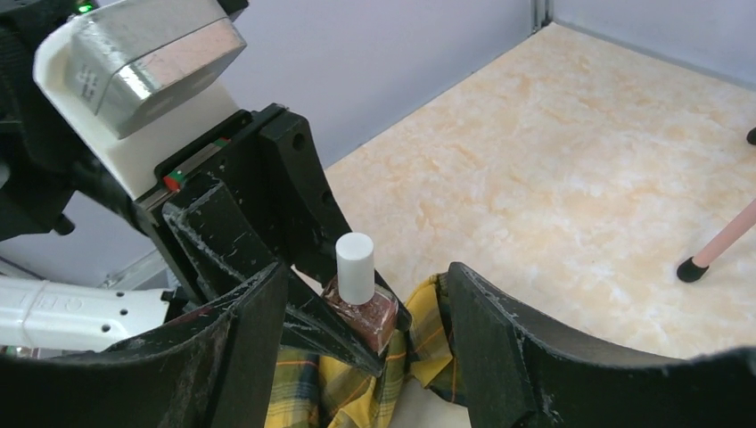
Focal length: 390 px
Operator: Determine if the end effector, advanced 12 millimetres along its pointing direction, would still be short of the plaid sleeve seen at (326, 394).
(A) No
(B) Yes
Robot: (B) Yes
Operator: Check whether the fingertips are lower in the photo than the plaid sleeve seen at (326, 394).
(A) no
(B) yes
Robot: (A) no
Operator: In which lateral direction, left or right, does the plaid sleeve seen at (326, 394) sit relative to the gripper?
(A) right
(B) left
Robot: (B) left
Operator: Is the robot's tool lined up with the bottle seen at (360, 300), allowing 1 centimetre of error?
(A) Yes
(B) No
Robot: (B) No
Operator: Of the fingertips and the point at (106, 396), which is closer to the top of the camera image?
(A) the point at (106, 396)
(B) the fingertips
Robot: (B) the fingertips
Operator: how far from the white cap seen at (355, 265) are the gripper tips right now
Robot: 7 millimetres
